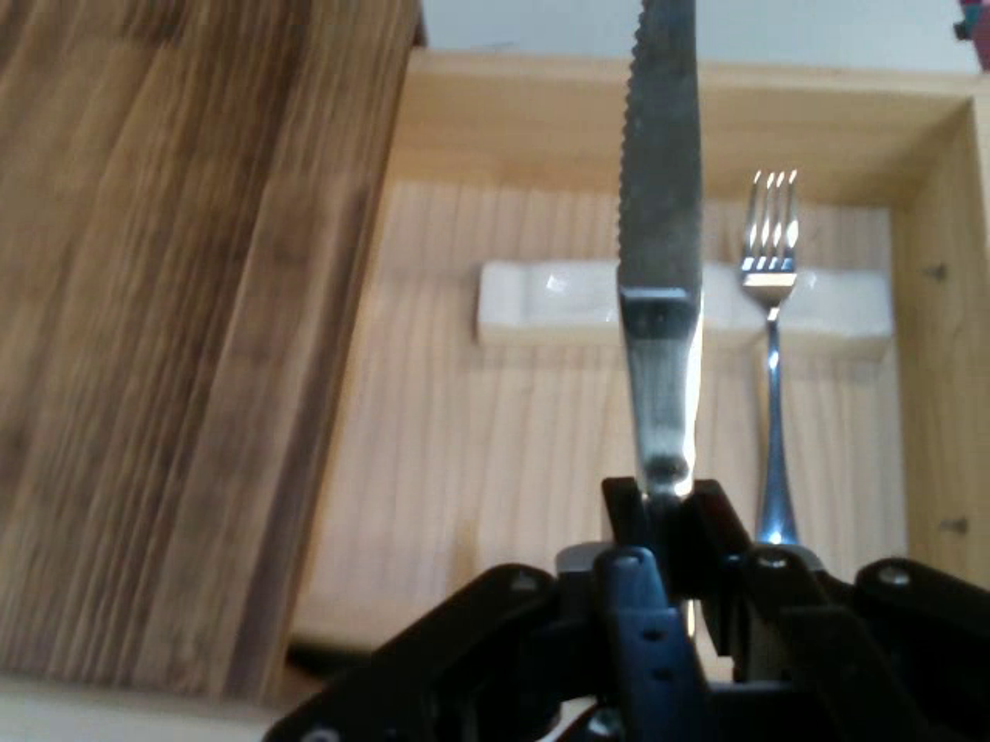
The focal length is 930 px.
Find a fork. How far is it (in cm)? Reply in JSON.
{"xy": [768, 269], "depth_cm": 48.6}
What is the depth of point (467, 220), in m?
0.54
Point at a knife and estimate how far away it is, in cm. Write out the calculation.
Location: (661, 147)
Edges: (621, 248), (699, 248)
Size in the image = 699 - 621 = 78 px
Real size ≈ 1.3 cm
Distance = focal length * real size / size in the image = 930 * 1.3 / 78 = 15.5 cm
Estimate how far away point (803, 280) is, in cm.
48.9
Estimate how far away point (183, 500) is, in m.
0.36
